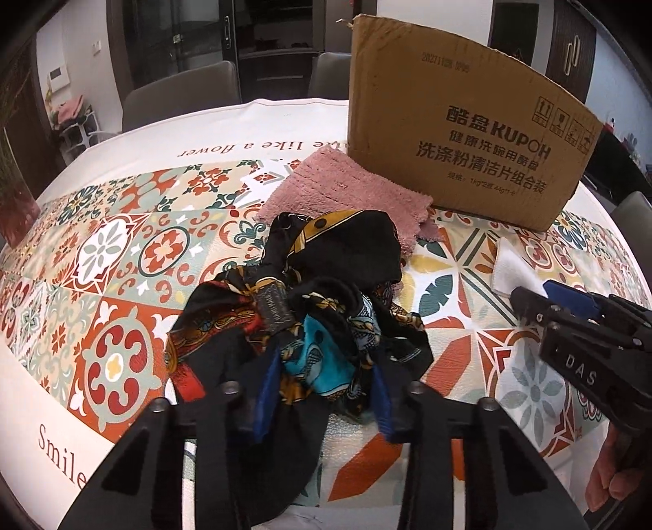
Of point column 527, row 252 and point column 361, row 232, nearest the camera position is point column 361, row 232.
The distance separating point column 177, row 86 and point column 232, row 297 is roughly sixty-six centimetres.
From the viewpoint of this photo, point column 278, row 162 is twenty-five centimetres away.
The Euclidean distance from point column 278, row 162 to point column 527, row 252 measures twenty-seven centimetres.
